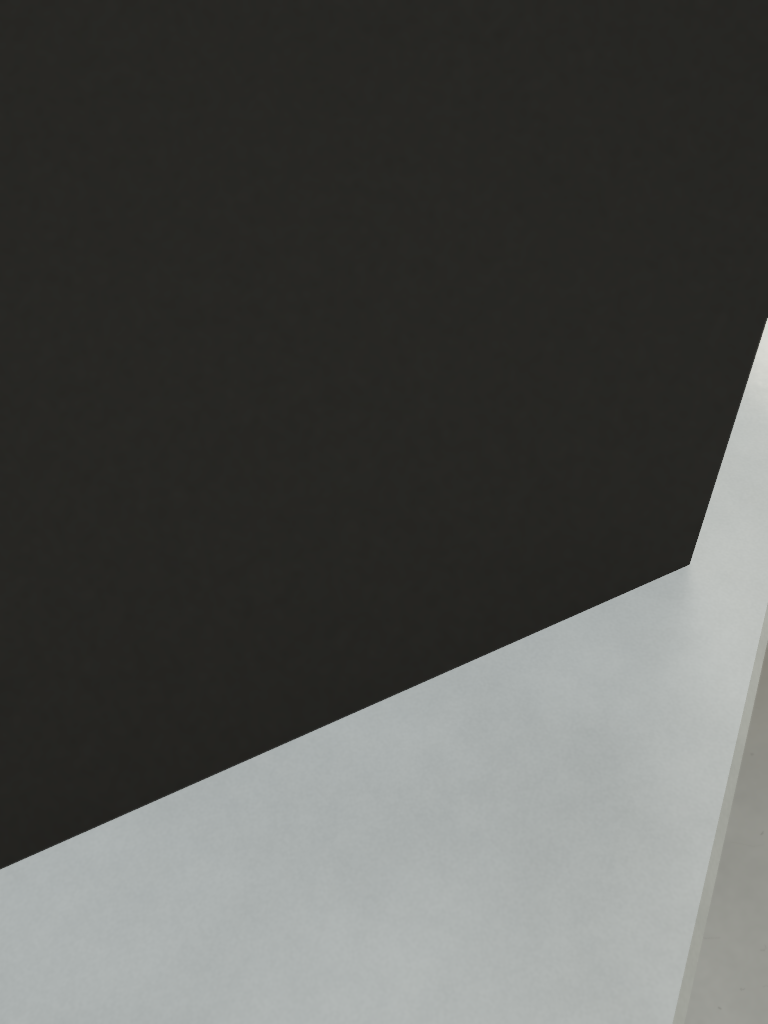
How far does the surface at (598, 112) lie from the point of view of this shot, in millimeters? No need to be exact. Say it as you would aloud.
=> one hundred thirty millimetres
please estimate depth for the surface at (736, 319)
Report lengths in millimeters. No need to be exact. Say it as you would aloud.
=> one hundred seventy-five millimetres
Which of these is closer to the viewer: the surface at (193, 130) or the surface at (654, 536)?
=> the surface at (193, 130)
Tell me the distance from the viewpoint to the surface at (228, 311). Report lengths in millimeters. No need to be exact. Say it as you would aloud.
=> one hundred twenty-one millimetres
